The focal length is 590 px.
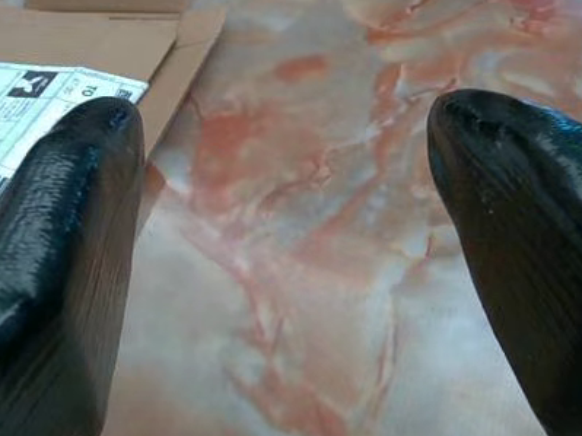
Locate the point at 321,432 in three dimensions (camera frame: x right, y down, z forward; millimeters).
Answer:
(6, 47, 139)

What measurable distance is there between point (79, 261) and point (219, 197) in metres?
0.138

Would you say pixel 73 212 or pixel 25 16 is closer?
pixel 73 212

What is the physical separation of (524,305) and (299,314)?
9.0 centimetres

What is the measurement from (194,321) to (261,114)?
0.101 metres

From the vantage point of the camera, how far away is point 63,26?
292mm

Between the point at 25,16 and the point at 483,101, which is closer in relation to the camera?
the point at 483,101

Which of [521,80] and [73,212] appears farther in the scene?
[521,80]

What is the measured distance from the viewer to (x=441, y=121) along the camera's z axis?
0.306ft

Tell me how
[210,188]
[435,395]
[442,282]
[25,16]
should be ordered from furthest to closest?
[25,16]
[210,188]
[442,282]
[435,395]

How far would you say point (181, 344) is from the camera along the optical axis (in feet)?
0.511

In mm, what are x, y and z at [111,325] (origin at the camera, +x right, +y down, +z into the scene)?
(-24, 14, 77)

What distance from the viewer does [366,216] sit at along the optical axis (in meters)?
0.188

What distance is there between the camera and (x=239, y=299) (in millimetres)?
166

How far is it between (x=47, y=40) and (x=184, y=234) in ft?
0.519

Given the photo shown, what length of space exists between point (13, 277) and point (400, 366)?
0.369 feet

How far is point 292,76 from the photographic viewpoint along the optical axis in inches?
9.93

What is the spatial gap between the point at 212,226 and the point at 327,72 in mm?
101

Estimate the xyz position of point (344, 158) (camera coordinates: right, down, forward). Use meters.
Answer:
(0.018, -0.021, 0.210)

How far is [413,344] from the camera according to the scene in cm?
15.4

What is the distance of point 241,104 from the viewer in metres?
0.239

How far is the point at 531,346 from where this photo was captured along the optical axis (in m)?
0.078

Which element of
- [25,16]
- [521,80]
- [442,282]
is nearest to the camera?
[442,282]
